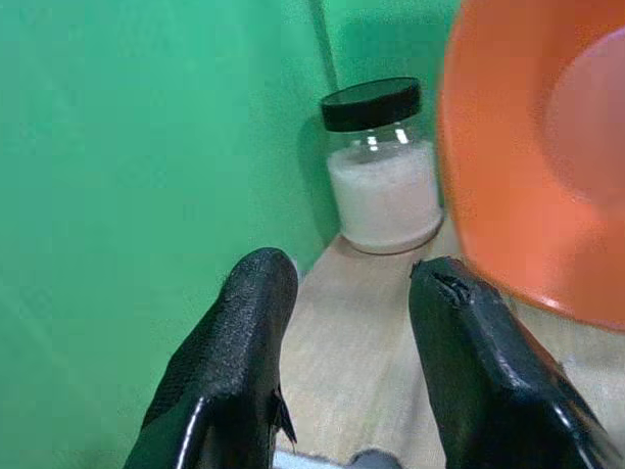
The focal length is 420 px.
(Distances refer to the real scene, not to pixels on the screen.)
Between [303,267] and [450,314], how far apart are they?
357 millimetres

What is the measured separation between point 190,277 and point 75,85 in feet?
0.476

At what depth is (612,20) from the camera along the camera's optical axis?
0.647 ft

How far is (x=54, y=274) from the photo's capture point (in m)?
0.232

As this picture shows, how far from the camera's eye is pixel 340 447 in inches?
10.43

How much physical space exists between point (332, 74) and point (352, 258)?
20.8 cm

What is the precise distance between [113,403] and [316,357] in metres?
0.150

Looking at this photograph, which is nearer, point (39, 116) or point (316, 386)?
point (39, 116)

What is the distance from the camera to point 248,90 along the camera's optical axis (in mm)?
362

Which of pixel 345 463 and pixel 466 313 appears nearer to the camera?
pixel 466 313

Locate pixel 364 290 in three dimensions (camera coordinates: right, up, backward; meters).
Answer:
(0.049, -0.054, -0.398)

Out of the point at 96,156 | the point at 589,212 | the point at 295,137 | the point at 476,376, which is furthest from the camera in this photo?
the point at 295,137

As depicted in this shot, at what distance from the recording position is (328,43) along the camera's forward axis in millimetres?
459

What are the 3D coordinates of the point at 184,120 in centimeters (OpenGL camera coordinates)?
(-9.5, 8.4, -30.6)

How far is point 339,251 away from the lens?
0.463m

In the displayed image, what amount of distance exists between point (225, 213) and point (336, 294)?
13.6cm

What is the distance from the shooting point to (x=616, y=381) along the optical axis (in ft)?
0.856

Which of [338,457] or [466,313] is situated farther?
[338,457]

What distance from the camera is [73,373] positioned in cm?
24.1

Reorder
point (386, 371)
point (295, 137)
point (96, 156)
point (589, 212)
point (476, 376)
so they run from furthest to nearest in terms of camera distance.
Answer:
1. point (295, 137)
2. point (386, 371)
3. point (96, 156)
4. point (589, 212)
5. point (476, 376)

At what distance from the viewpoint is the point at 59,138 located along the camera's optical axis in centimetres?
23.4

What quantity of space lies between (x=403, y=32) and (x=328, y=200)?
0.192 meters

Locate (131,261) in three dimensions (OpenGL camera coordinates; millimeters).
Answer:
(-118, -18, -271)
